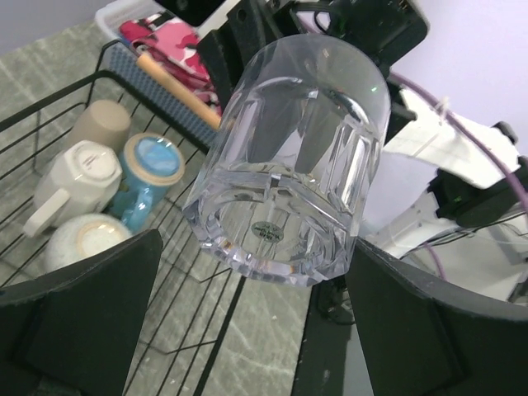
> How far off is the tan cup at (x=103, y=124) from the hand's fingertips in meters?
Estimated at 0.353 meters.
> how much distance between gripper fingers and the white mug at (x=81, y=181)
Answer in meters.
Approximately 0.292 meters.
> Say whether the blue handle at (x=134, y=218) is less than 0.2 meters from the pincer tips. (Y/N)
N
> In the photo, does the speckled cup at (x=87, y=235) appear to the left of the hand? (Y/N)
Y
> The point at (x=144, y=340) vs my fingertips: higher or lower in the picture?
The point at (x=144, y=340) is lower in the picture.
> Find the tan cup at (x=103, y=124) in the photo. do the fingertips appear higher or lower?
In the photo, the fingertips appear lower than the tan cup at (x=103, y=124).
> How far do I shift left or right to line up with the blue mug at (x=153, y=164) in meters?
It's 0.141 meters to the left.
